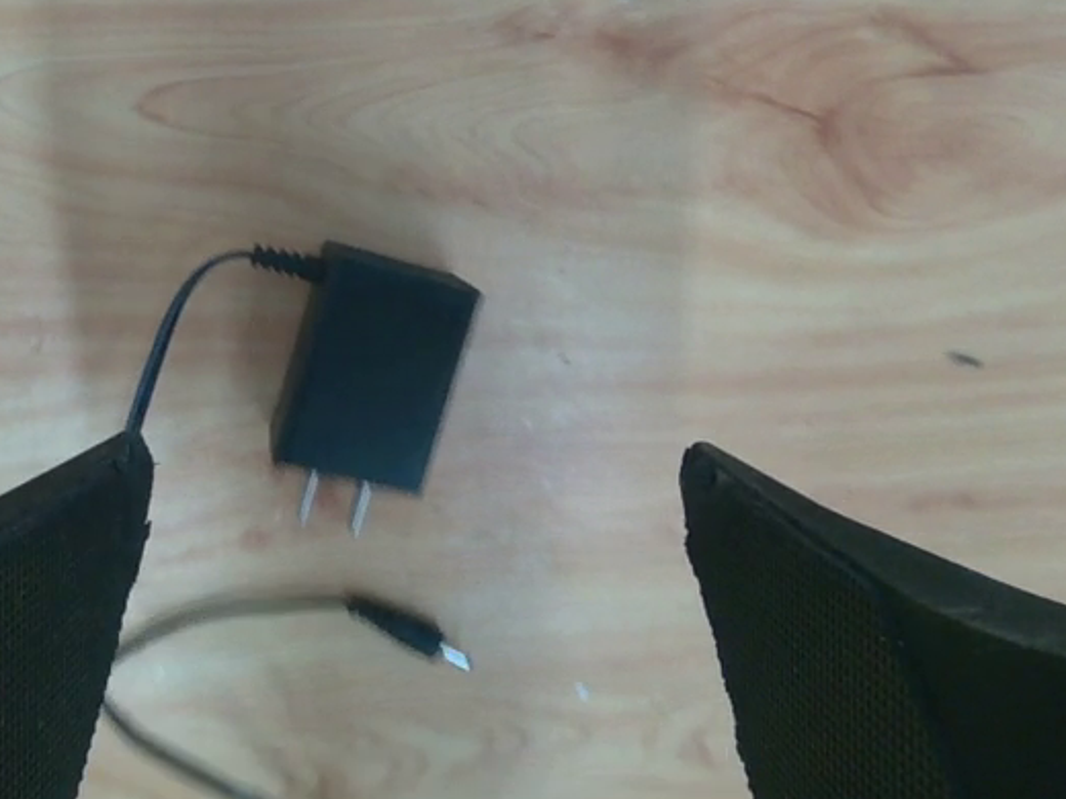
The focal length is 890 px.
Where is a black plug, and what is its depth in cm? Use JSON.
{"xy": [384, 330], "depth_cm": 19.3}
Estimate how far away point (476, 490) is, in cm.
22.7
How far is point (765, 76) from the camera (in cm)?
21.8
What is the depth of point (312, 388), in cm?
19.2
